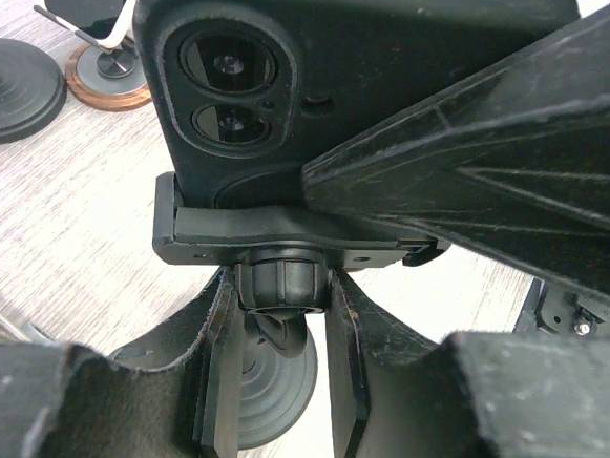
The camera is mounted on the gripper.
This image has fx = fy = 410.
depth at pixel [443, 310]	13.7 inches
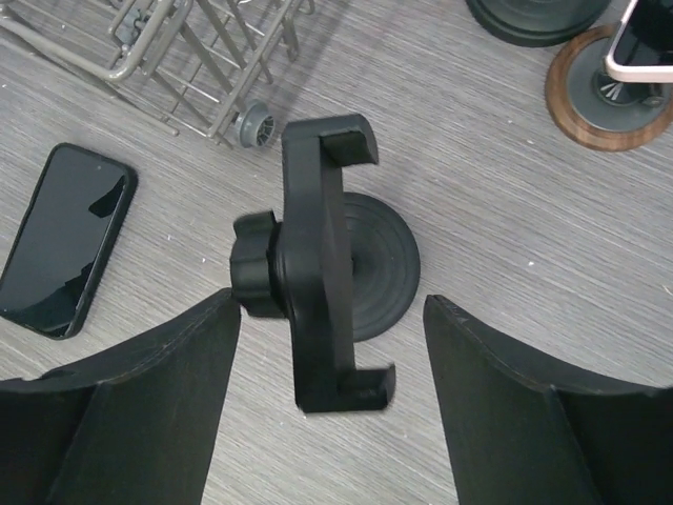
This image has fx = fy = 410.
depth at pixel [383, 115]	12.5 inches
